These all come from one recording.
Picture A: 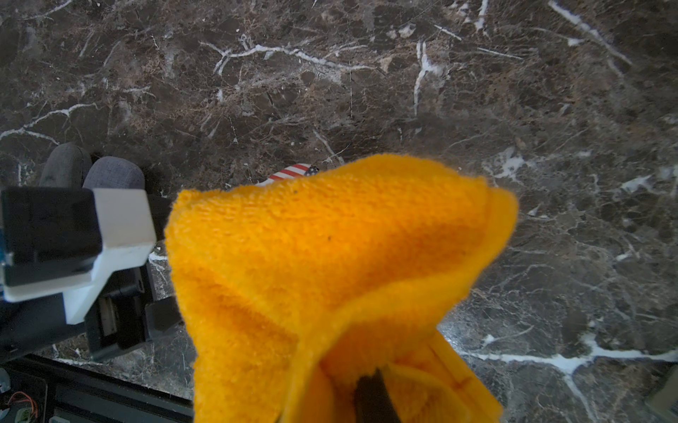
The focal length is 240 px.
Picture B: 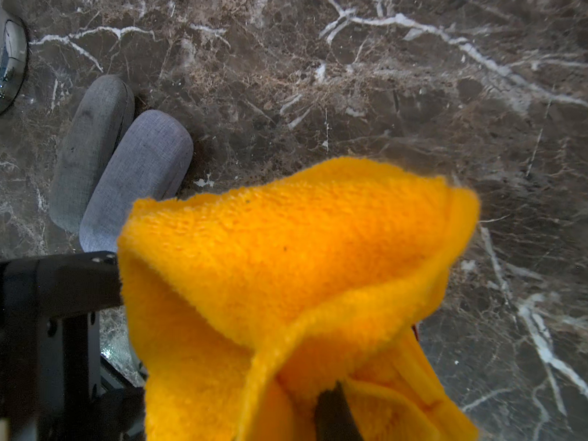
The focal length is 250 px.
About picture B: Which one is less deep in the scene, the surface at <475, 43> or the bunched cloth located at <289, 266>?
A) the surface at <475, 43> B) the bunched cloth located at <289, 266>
B) the bunched cloth located at <289, 266>
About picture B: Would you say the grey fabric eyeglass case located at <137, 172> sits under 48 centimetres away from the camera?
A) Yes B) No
A) Yes
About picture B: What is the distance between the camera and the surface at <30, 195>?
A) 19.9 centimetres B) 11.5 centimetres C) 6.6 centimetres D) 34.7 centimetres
D) 34.7 centimetres
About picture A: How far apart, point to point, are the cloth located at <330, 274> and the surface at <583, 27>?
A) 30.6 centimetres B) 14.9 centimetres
A) 30.6 centimetres
